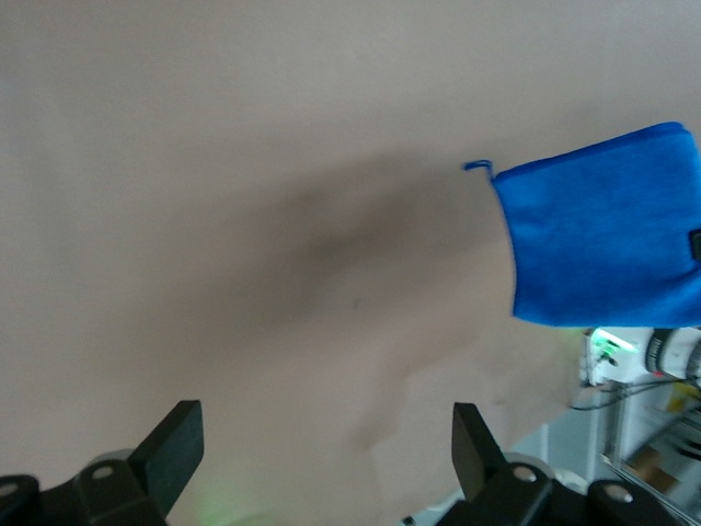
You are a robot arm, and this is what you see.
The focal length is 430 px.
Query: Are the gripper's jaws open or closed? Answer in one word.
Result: Open
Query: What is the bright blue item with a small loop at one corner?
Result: It looks like a cloth or small towel.
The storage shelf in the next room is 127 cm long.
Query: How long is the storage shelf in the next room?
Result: The storage shelf in the next room is 127 cm long.
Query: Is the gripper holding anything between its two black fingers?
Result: No, there is nothing between the fingers.
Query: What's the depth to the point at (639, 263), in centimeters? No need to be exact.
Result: 40
